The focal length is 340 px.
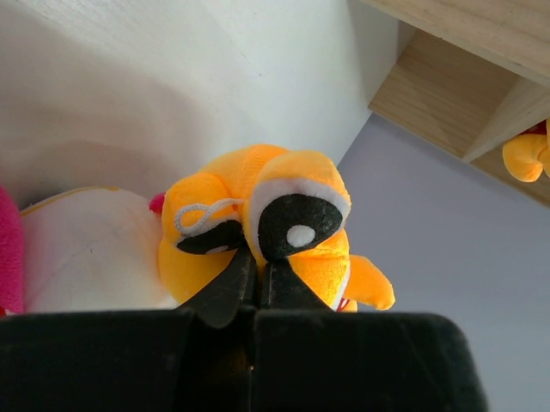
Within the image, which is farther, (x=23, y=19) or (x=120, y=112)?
(x=120, y=112)

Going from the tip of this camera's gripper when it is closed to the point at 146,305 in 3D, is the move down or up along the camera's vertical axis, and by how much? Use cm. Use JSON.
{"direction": "down", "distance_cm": 3.0}

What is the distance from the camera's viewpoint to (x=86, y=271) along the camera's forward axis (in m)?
0.14

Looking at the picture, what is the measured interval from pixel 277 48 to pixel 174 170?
0.13 meters

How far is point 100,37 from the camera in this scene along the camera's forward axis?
0.15 meters

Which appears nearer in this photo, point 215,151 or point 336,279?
point 336,279

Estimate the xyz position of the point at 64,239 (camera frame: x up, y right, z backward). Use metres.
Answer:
(-0.012, -0.090, -0.140)

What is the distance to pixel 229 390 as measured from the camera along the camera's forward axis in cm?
6.2

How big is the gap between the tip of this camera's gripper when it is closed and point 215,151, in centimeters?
15.7

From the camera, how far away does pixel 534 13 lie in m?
0.26

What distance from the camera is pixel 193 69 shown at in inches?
8.14

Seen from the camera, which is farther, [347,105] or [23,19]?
[347,105]

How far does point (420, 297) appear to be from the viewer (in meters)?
0.75

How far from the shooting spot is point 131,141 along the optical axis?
0.20 m

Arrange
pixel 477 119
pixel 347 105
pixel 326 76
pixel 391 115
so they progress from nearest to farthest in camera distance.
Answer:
pixel 326 76, pixel 347 105, pixel 477 119, pixel 391 115

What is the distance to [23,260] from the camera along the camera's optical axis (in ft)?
0.43

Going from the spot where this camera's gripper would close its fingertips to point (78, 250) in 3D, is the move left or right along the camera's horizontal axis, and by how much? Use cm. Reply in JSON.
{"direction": "left", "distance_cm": 7.8}

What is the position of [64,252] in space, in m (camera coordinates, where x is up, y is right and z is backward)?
(-0.017, -0.088, -0.138)

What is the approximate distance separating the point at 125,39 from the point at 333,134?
45.3 centimetres

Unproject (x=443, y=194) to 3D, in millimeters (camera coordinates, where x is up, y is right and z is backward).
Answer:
(36, 363, -732)

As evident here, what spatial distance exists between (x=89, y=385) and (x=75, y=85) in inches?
6.22

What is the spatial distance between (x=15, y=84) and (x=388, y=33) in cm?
50.3

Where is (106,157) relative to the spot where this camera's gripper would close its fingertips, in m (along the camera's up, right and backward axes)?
(0.046, -0.091, -0.039)

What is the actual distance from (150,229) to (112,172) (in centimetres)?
5.3

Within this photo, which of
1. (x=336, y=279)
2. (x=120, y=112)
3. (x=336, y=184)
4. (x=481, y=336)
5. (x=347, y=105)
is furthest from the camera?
(x=481, y=336)

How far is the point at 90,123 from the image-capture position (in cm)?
16.7

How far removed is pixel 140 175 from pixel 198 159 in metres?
0.06
